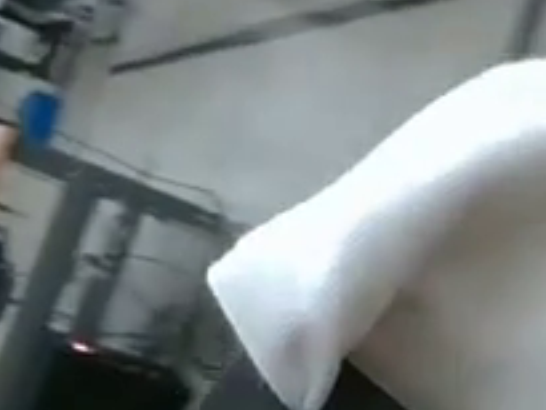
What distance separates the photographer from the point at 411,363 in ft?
0.354

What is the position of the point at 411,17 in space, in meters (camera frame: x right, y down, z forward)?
(0.393, -0.537, 2.527)

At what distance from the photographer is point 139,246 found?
3.409m

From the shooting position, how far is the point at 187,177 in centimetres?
355.1

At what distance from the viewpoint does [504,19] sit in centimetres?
215.6

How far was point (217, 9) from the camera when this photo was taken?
3.908 metres

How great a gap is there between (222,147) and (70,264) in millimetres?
772

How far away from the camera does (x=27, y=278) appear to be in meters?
3.014

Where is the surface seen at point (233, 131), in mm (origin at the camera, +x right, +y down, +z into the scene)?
(-158, -279, 3332)

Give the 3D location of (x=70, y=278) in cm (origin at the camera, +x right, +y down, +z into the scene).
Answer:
(-71.8, 26.0, 301.3)

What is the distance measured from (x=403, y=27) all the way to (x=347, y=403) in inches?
100.18

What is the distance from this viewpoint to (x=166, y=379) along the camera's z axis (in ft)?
9.339

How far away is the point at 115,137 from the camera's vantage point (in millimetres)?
4547

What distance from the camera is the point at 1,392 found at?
2.854m
